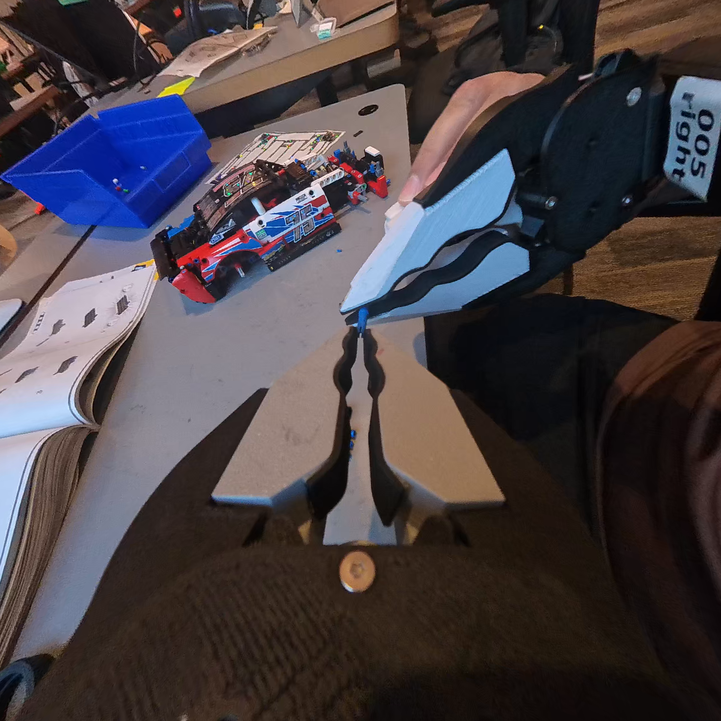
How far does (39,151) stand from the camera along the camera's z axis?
1.811ft

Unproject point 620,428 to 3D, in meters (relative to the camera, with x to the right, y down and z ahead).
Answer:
(0.204, 0.053, 0.237)

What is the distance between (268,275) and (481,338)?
25.6cm

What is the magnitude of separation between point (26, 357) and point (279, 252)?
33.4 cm

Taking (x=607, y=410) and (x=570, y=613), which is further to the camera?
(x=607, y=410)

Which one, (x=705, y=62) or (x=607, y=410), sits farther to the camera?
(x=607, y=410)

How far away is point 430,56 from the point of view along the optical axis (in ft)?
6.568

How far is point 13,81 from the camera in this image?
3437mm

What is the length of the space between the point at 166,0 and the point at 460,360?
3.862m

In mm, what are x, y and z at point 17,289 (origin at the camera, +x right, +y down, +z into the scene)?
(-580, -120, 512)

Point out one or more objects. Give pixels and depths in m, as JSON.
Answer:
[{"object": "sticker sheet", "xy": [281, 144], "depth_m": 0.527}, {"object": "open instruction booklet", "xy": [58, 351], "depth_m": 0.355}, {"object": "blue bin", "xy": [117, 163], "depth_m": 0.655}, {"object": "small blue pin", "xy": [362, 315], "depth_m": 0.157}, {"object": "grey table", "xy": [202, 370], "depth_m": 0.298}]

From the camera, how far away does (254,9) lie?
63.5cm

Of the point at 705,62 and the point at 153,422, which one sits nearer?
the point at 705,62

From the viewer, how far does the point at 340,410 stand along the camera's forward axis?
0.091 meters

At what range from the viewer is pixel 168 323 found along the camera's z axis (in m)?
0.352

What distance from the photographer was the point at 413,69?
3.426 ft

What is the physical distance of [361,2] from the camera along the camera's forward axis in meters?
0.537

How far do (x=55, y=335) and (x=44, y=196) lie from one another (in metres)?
0.323
